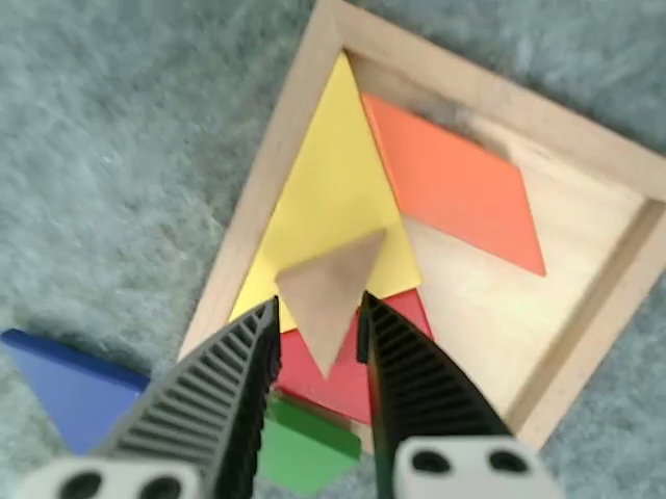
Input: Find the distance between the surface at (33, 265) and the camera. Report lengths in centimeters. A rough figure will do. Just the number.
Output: 14
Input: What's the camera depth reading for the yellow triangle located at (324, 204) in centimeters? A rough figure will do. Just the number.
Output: 12
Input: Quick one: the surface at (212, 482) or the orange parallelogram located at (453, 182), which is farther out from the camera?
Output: orange parallelogram located at (453, 182)
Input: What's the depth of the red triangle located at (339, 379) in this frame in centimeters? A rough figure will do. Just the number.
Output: 14
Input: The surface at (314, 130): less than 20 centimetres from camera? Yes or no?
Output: Yes
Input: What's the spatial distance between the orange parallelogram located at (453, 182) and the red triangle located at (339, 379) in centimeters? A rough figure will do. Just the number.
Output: 6
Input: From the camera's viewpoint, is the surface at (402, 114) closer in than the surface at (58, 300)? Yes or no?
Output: Yes
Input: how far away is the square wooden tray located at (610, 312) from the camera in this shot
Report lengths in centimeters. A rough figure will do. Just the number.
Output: 13
